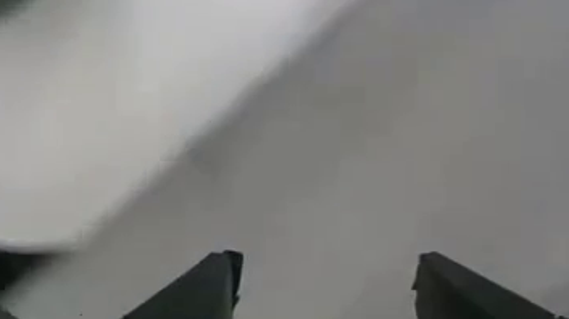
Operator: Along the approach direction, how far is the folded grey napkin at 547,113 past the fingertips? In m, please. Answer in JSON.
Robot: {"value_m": 0.05}
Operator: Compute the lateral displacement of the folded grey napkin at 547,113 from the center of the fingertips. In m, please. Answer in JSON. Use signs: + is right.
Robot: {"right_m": 0.06}
